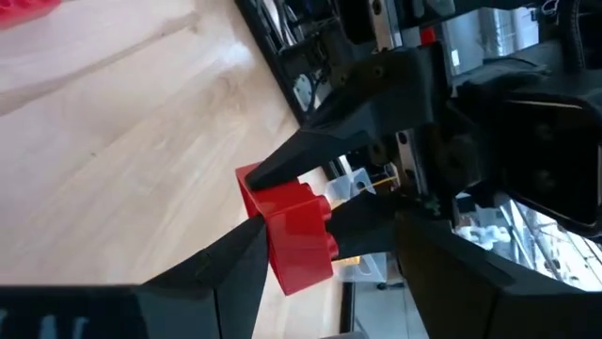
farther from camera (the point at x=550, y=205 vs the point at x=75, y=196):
The point at x=75, y=196.
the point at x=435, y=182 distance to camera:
15.2 cm.
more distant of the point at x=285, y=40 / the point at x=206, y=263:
The point at x=285, y=40.
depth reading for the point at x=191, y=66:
33.2 cm.
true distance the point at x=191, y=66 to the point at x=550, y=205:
33.1 cm.
